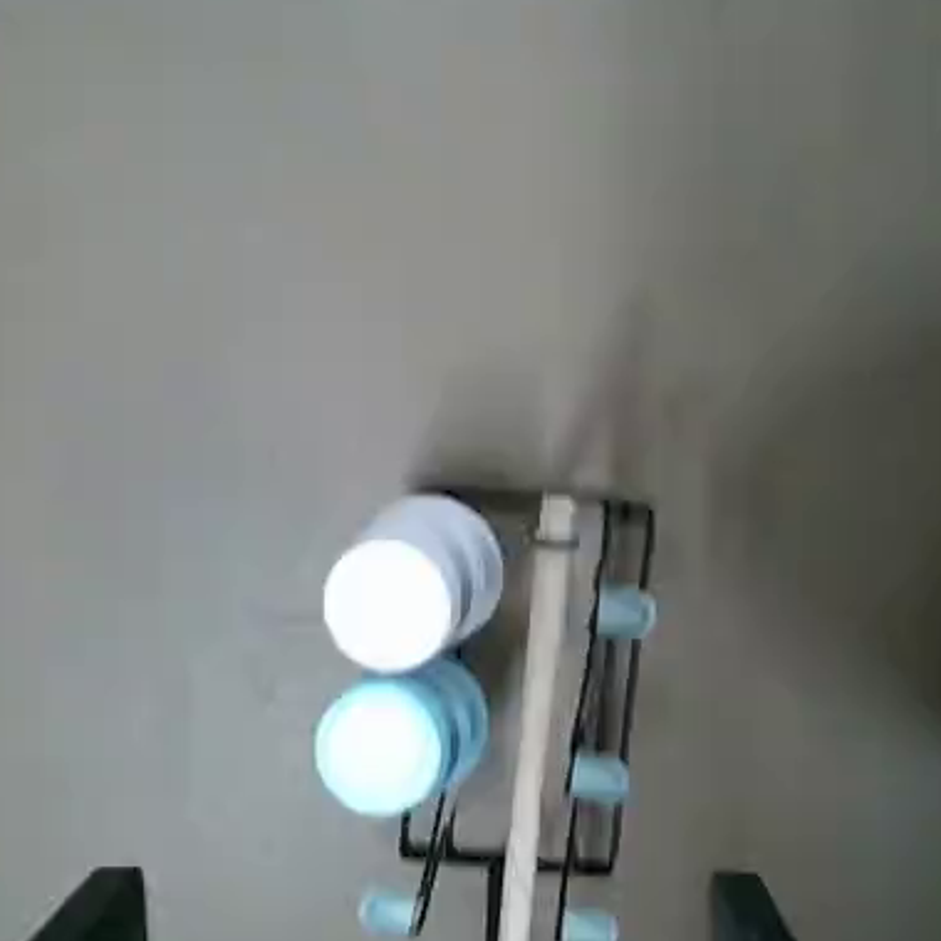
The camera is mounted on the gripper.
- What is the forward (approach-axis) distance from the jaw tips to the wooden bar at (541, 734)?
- Approximately 24.4 centimetres.
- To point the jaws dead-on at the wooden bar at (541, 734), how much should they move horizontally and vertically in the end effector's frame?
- 2.8 centimetres right, then 4.8 centimetres down.
